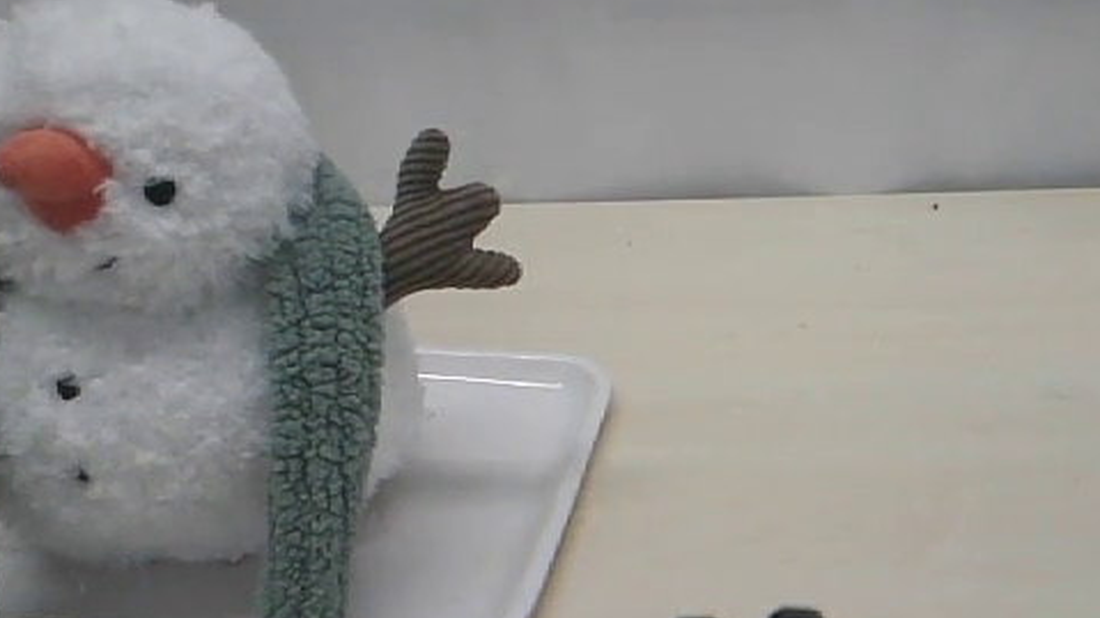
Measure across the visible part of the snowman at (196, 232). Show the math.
Actual size ≈ 18.0 cm
Endpoints: (196, 8), (196, 559)
Size in the image = 559 - 8 = 551 px
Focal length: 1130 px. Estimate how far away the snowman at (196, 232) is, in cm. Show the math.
Depth = focal length · actual size / size in the image = 1130 · 18.0 / 551 = 36.9 cm
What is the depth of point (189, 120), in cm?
33.1
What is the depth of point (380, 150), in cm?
67.9
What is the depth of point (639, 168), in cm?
68.9
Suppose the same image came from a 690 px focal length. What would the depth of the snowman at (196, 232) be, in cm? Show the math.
Depth = focal length · actual size / size in the image = 690 · 18.0 / 551 = 22.5 cm
